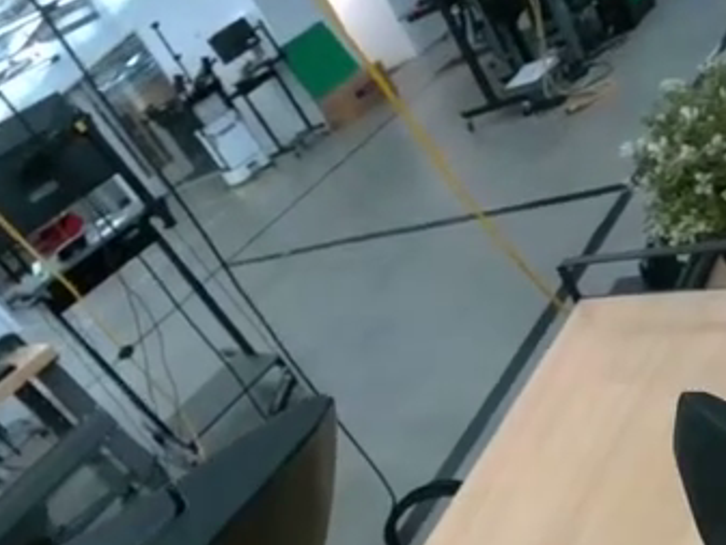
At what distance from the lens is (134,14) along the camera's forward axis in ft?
15.82

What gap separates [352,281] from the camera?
3671 millimetres

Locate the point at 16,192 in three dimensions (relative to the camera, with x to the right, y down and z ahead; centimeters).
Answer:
(-118.7, -27.3, 254.6)

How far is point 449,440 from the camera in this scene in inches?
84.49

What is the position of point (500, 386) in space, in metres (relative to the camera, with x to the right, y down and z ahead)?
(0.448, 0.368, 2.207)

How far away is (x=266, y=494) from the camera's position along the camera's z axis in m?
0.08

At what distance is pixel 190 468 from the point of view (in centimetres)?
283.9

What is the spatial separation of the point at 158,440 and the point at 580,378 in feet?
9.05

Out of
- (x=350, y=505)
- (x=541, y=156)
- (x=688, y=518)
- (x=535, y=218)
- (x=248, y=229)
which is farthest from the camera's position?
(x=248, y=229)

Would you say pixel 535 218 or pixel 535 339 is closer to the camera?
pixel 535 339

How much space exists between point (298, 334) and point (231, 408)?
0.58 m

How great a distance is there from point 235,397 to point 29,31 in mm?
2328

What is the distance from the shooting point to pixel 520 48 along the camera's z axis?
4313 millimetres

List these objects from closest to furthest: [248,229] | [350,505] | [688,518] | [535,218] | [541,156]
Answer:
[688,518] < [350,505] < [535,218] < [541,156] < [248,229]

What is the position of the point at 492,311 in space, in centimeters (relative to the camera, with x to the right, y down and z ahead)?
(49.9, 14.9, 263.4)

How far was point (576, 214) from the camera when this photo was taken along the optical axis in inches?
113.48

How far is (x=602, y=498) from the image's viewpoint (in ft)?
1.14

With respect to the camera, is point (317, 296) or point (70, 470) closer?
point (70, 470)

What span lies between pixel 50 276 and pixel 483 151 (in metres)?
2.48

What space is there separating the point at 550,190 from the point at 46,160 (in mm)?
2038

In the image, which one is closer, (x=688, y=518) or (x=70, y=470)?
(x=688, y=518)

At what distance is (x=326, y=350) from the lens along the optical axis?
3176mm

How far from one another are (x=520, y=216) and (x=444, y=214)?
63.4 cm
